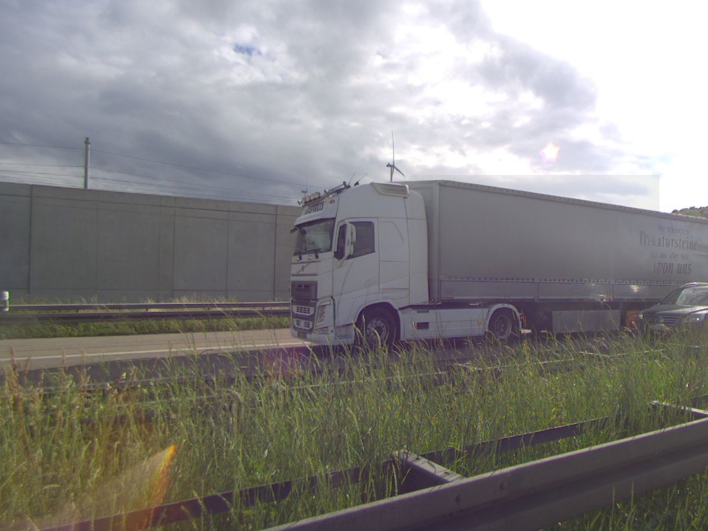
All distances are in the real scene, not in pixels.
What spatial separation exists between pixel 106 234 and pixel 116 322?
700 centimetres

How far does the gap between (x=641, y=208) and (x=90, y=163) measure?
3928 centimetres

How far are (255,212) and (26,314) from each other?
11.2 meters

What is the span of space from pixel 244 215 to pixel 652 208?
1785cm

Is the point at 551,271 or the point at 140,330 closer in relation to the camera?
the point at 551,271

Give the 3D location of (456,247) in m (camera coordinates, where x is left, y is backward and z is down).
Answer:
(-2.60, -11.97, -0.43)

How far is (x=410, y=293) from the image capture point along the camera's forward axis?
37.2 feet

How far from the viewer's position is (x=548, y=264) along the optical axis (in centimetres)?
1335

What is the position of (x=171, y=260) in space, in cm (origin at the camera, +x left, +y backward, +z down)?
(829, -2300, -20)

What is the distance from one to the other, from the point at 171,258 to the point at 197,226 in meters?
1.85

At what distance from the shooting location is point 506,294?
12694 mm

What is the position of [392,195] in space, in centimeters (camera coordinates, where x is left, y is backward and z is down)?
(-95, -1165, -162)

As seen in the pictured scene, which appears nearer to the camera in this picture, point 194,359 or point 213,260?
point 194,359

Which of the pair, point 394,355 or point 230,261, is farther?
point 230,261

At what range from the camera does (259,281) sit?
81.1 feet

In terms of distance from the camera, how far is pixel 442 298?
1210 centimetres

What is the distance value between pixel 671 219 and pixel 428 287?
10598 millimetres

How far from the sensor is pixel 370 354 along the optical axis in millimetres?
10093

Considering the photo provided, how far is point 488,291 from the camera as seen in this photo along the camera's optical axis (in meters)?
12.3

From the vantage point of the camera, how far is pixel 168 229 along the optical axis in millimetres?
22979

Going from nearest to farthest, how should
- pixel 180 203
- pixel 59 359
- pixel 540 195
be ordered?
pixel 59 359 → pixel 540 195 → pixel 180 203

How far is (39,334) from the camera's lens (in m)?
14.7

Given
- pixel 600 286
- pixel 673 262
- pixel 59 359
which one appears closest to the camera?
pixel 59 359
